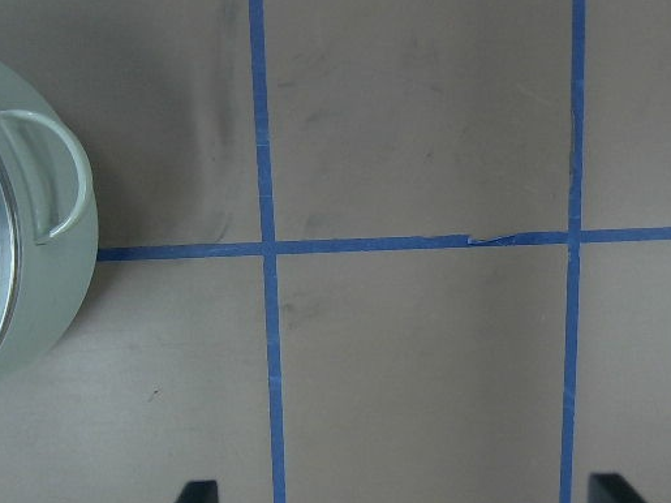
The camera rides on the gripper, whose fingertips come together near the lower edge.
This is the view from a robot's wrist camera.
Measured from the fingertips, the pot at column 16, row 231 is 0.258 m away.
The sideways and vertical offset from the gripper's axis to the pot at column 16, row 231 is 0.190 m left and 0.063 m up.
